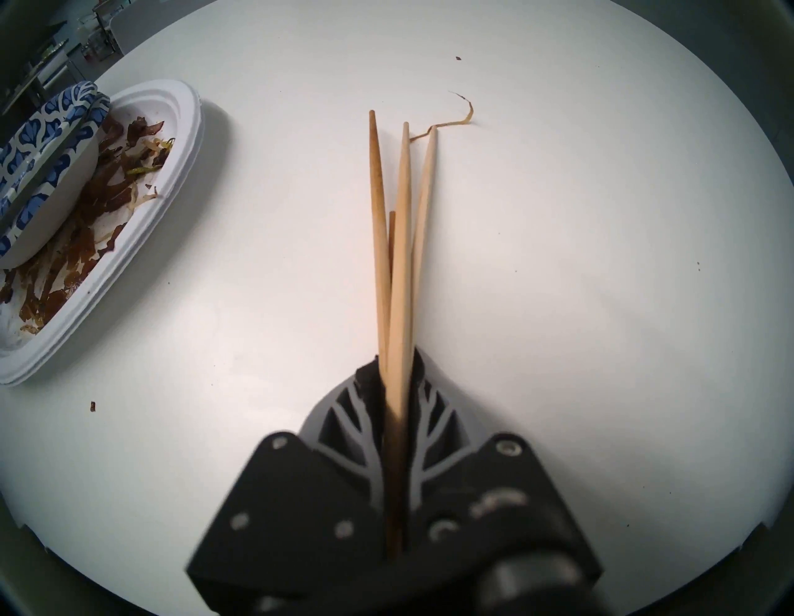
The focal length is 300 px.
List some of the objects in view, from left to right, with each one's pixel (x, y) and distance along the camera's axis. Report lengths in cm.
brown food scrap: [124, 197]; 16.6 cm
brown food scrap: [135, 129]; 19.8 cm
white oval paper plate: [175, 102]; 18.2 cm

